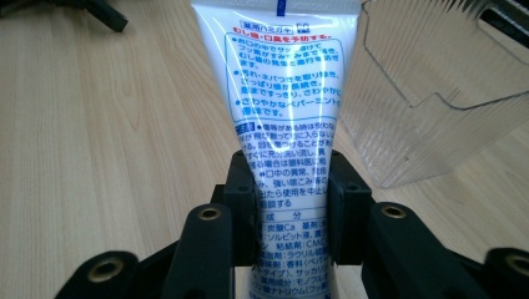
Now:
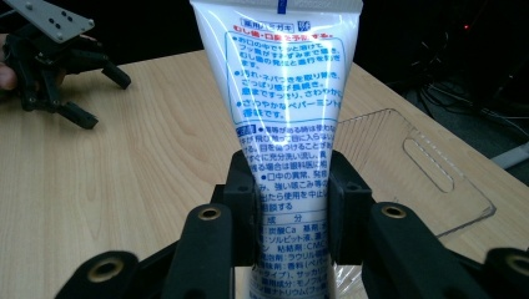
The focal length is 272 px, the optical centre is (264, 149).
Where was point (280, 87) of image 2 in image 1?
moved
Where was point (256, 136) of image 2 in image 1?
moved
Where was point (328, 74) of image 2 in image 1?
moved
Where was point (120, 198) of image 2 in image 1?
[156, 95]
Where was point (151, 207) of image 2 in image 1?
[188, 103]
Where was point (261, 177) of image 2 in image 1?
moved
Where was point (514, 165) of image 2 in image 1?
out of view
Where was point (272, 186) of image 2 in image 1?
moved
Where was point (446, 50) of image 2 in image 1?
out of view
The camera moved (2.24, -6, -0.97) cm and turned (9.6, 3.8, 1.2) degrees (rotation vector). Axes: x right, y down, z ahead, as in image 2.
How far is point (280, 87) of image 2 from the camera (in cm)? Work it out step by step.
Match in image 1: it moved, so can't triangulate
Depth by eye ≈ 8.2 cm
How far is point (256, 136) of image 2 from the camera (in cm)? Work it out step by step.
Match in image 1: it moved, so can't triangulate
Depth by eye ≈ 8.2 cm
